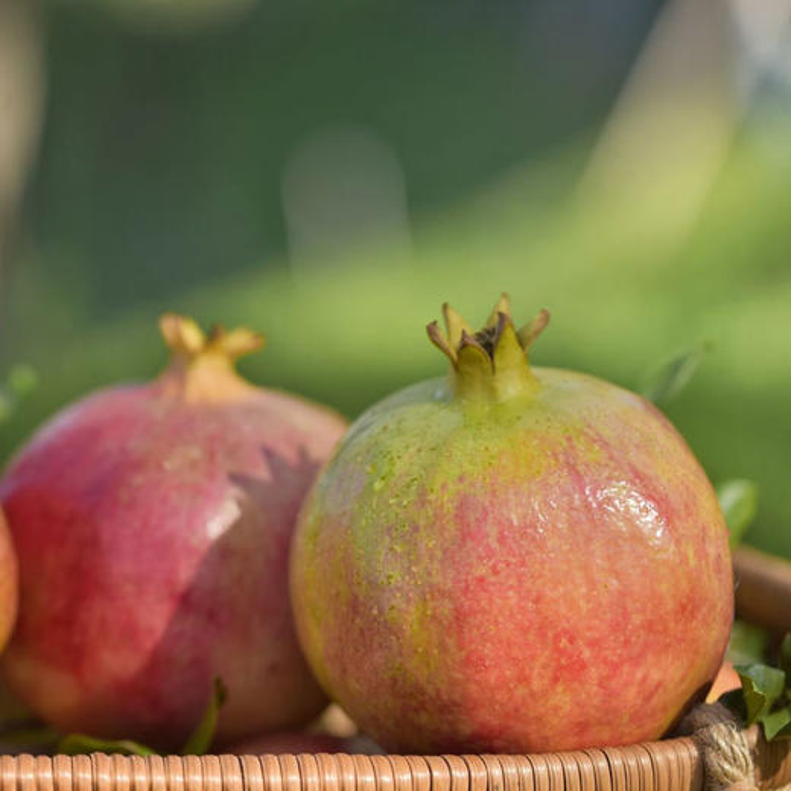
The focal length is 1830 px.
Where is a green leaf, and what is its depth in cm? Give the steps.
Pixel: (101, 746)
Opposite edges: (58, 743), (155, 752)
Span in pixels = √((155 − 58)² + (752 − 743)²) = 97 px
Physical span ≈ 2.1 cm
Distance = focal length × physical span ÷ span in pixels = 1830 × 2.1 ÷ 97 = 39.6 cm
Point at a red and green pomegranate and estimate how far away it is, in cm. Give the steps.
Pixel: (510, 562)
Opposite edges: (300, 520), (729, 598)
Span in pixels = √((729 − 300)² + (598 − 520)²) = 436 px
Physical span ≈ 8.6 cm
Distance = focal length × physical span ÷ span in pixels = 1830 × 8.6 ÷ 436 = 36.1 cm
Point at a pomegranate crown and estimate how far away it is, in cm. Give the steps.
Pixel: (489, 353)
Opposite edges: (428, 333), (534, 374)
Span in pixels = √((534 − 428)² + (374 − 333)²) = 114 px
Physical span ≈ 2.4 cm
Distance = focal length × physical span ÷ span in pixels = 1830 × 2.4 ÷ 114 = 38.5 cm
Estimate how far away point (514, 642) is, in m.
0.35
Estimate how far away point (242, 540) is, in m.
0.42
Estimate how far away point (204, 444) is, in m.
0.43
